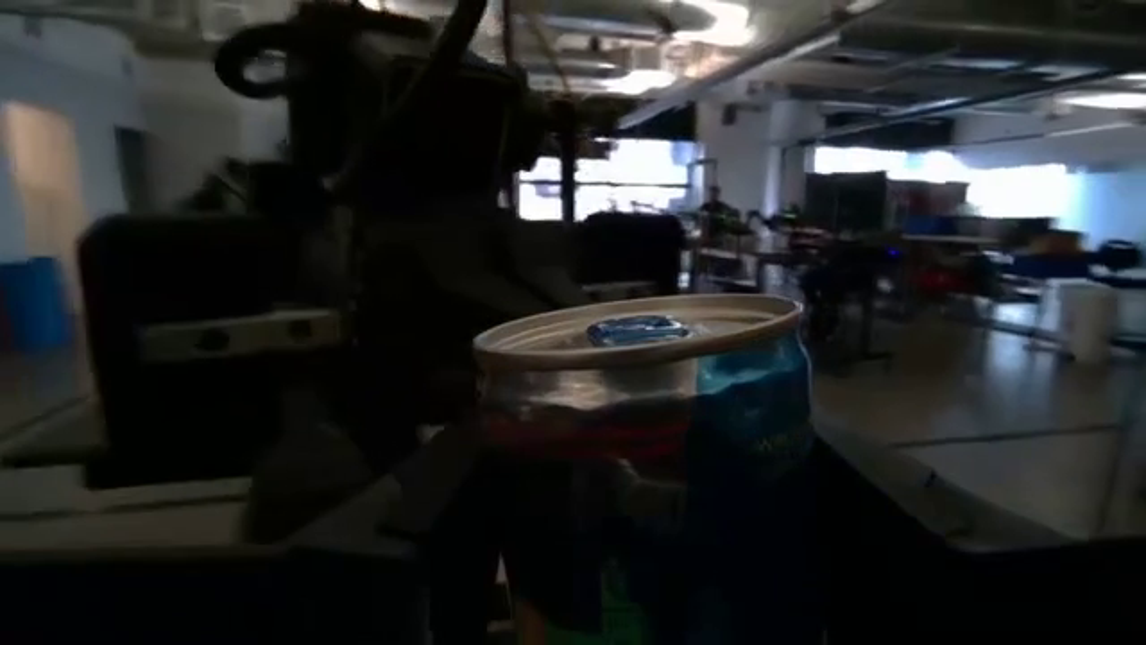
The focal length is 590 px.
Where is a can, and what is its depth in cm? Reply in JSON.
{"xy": [647, 402], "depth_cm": 7.6}
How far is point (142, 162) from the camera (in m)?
4.87
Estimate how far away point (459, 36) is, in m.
0.18
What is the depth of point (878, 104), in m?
5.30
